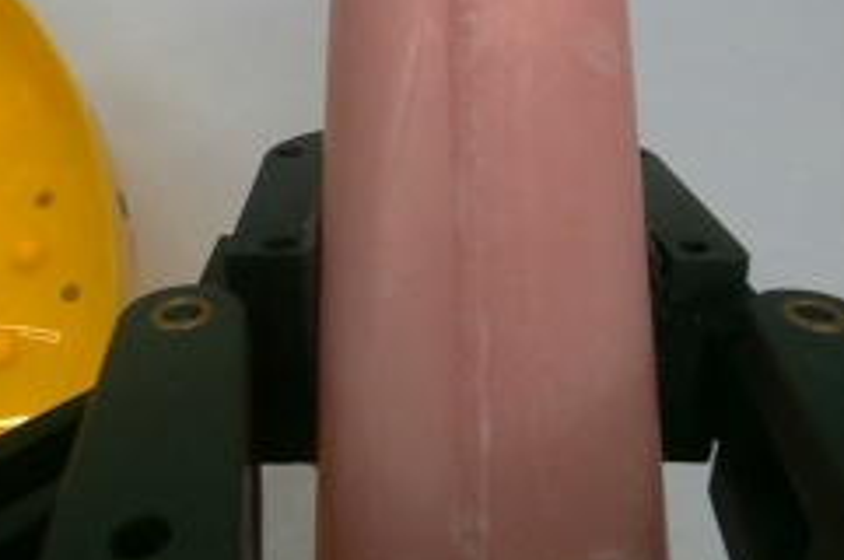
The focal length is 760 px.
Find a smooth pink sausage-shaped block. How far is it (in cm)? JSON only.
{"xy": [492, 491], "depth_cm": 6.7}
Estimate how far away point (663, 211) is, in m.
0.087
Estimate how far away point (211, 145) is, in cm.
20.2
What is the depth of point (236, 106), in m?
0.208
